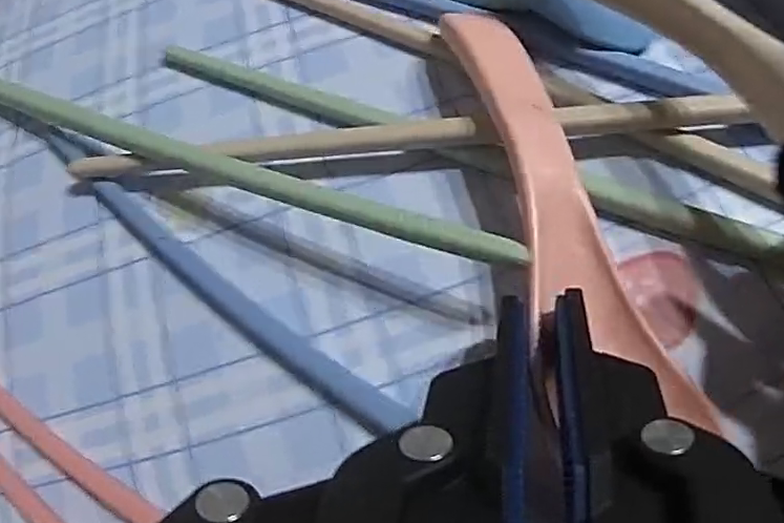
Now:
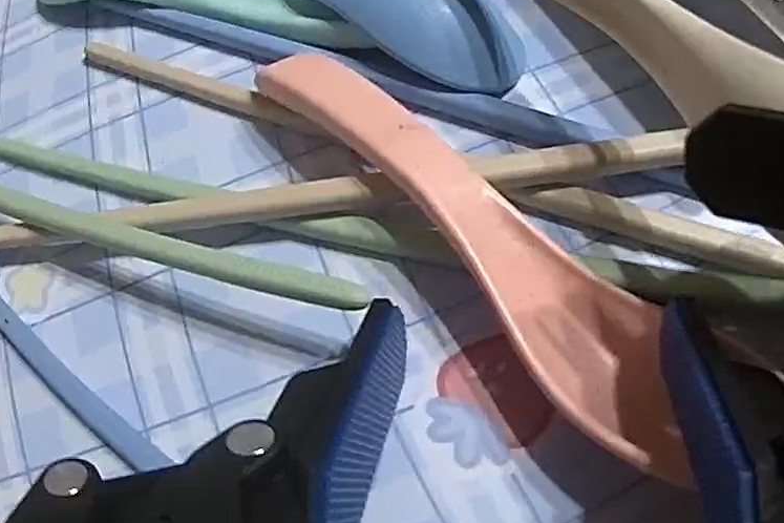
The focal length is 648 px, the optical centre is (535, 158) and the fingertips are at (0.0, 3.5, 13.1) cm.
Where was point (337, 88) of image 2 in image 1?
[490, 49]
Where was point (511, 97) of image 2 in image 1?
[647, 56]
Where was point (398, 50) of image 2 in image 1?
[549, 13]
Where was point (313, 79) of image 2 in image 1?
[471, 36]
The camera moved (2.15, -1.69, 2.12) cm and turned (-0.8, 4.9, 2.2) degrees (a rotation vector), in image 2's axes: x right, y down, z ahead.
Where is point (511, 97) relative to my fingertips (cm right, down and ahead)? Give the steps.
Same point in image 1: (647, 56)
Lens distortion: small
With the camera's turn undone = (647, 56) rotated by (0.8, -4.9, -2.2) degrees = (587, 45)
Disparity in x = 587 - 511 = 76 px
Pixels from centre = 587 - 535 = 52 px
Depth = (focal length × move right - pixels from centre × move ahead) / disparity = (648 × 2.15 - 52 × 2.12) / 76 = (1393.2 - 110.24) / 76 = 1282.96 / 76 = 16.9 cm
Right of the camera = (x - centre x) × depth / focal length = (511 - 535) × 16.9 / 648 = -0.6 cm
Down from the camera = (y - centre y) × depth / focal length = (97 - 158) × 16.9 / 648 = -1.6 cm
From the fingertips = (right, down, depth) - fingertips = (-0.6, -1.6, 16.9) - (0.0, 3.5, 13.1) = (-0.6, -5.1, 3.8) cm
Is that point where the fingertips would close? no
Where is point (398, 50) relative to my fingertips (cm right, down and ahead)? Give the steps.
Same point in image 1: (549, 13)
Lens distortion: small
With the camera's turn undone = (549, 13) rotated by (0.8, -4.9, -2.2) degrees = (488, 4)
Disparity in x = 488 - 398 = 90 px
Pixels from centre = 488 - 535 = -47 px
Depth = (focal length × move right - pixels from centre × move ahead) / disparity = (648 × 2.15 - (-47) × 2.12) / 90 = (1393.2 - (-99.64)) / 90 = 1492.84 / 90 = 16.6 cm
Right of the camera = (x - centre x) × depth / focal length = (398 - 535) × 16.6 / 648 = -3.5 cm
Down from the camera = (y - centre y) × depth / focal length = (50 - 158) × 16.6 / 648 = -2.8 cm
From the fingertips = (right, down, depth) - fingertips = (-3.5, -2.8, 16.6) - (0.0, 3.5, 13.1) = (-3.5, -6.3, 3.5) cm
Is that point where the fingertips would close? no
